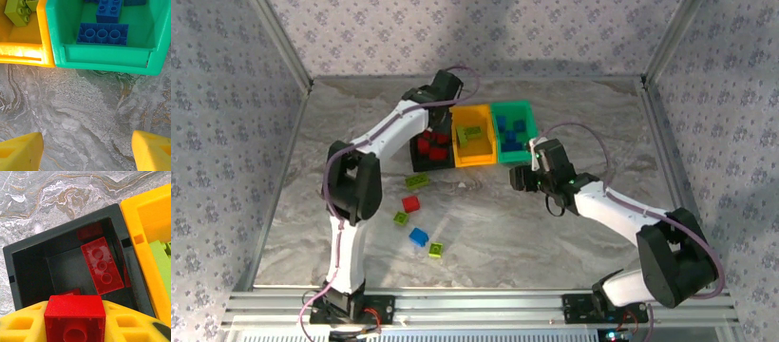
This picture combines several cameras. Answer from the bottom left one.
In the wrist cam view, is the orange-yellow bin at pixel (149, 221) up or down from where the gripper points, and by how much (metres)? Move 0.047m up.
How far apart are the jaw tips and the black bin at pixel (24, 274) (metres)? 0.080m in a straight line.
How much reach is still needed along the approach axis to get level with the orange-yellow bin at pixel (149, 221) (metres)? The orange-yellow bin at pixel (149, 221) is 0.059m ahead.
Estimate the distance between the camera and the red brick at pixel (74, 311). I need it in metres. Depth: 0.072m.
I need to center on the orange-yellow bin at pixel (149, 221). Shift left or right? Right, no doubt.
